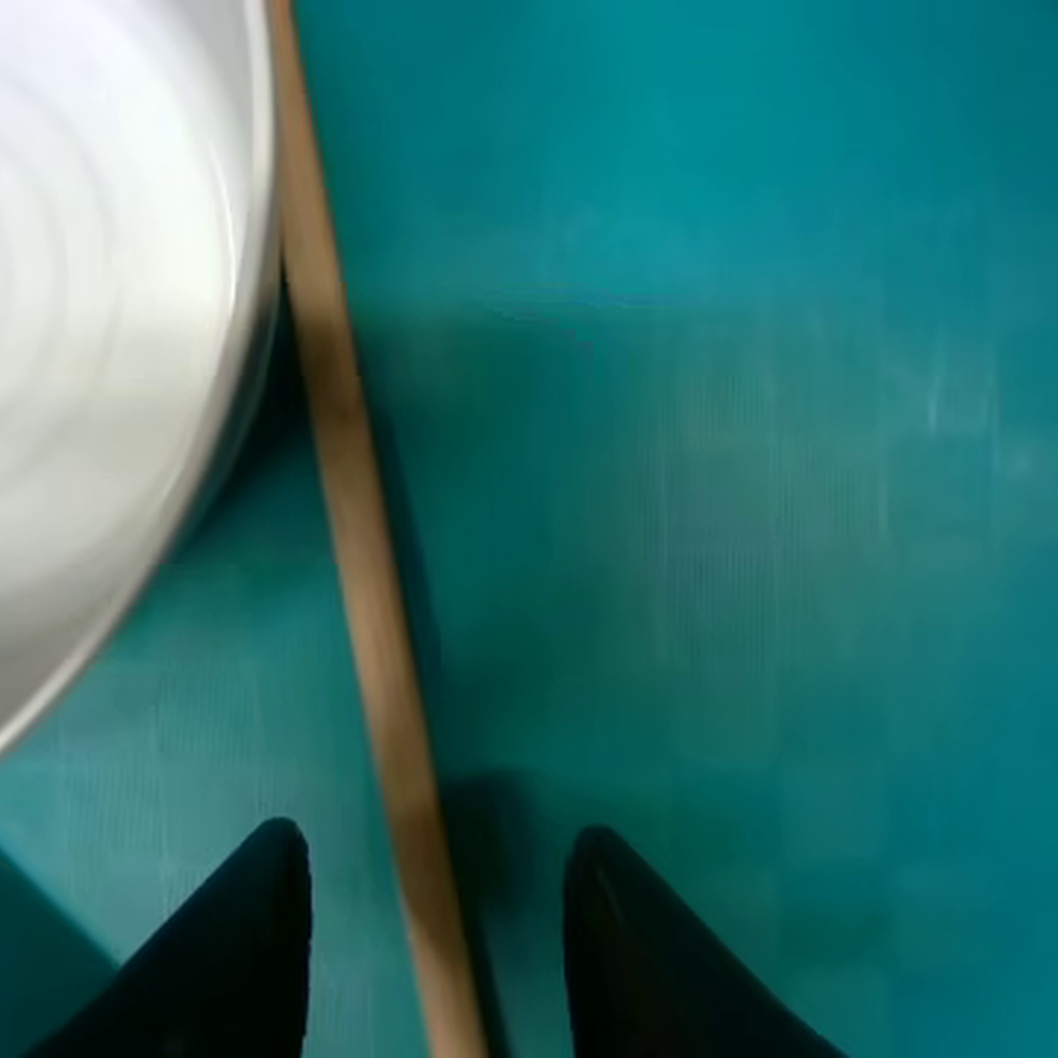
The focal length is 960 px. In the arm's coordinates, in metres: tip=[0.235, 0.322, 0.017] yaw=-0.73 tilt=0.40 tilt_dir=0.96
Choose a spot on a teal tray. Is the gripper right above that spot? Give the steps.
Teal tray: pixel (862, 289)
Going straight down, the gripper lands at: (440, 810)
Error right in the image ≈ 0.049 m
Error up in the image ≈ 0.062 m
Image right, in the arm's axes = (cos(yaw), sin(yaw)) = (cos(-0.73), sin(-0.73)) = (0.745, -0.667)
Image up, in the arm's axes = (-sin(yaw), cos(yaw)) = (0.667, 0.745)
Move = error right * image right + error up * image up = 0.049 * (0.745, -0.667) + 0.062 * (0.667, 0.745) = (0.078, 0.014) m
New position = tip + move = (0.235, 0.322) + (0.078, 0.014) = (0.313, 0.336) m
Length of the move = sqrt(0.078^2 + 0.014^2) = 0.079 m
Lined up (within 0.02 m)? 0.079 >= 0.02, so no
